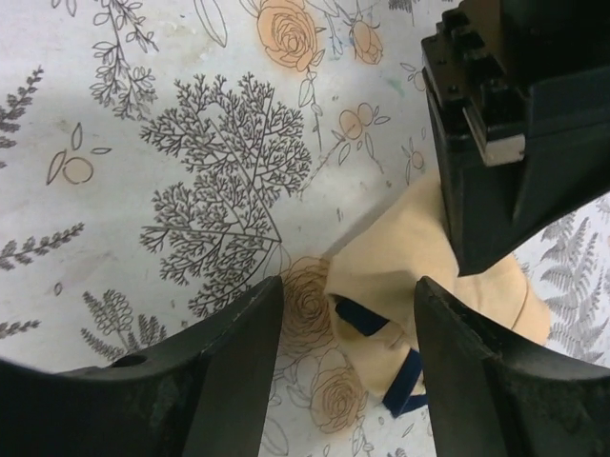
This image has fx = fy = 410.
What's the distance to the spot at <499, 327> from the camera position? 9.1 cm
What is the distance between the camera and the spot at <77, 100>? 12.3 cm
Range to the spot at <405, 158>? 19.1 cm
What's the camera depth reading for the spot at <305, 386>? 16.0 cm
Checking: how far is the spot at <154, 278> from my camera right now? 13.3 cm
